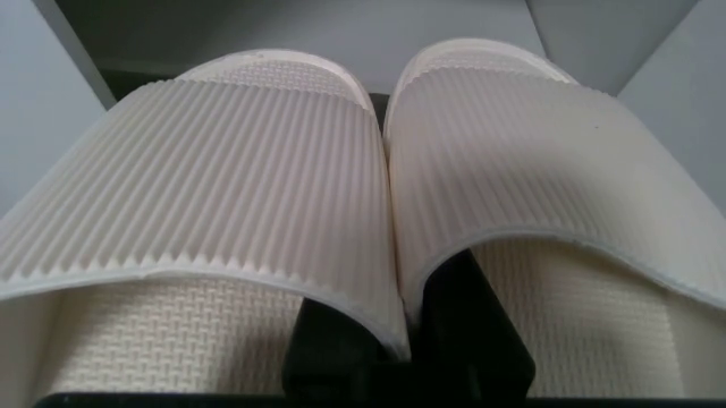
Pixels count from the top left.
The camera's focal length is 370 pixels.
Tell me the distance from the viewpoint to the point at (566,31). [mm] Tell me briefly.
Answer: Approximately 248 mm.
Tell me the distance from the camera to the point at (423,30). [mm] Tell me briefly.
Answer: Close to 294 mm.
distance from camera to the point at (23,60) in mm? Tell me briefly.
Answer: 169 mm from the camera.
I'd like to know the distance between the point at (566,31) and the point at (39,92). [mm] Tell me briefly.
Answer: Approximately 314 mm.
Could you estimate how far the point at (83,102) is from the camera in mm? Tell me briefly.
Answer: Roughly 187 mm from the viewpoint.
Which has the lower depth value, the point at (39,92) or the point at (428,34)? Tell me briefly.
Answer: The point at (39,92) is nearer the lens.
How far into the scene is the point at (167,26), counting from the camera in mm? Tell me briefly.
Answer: Around 285 mm.
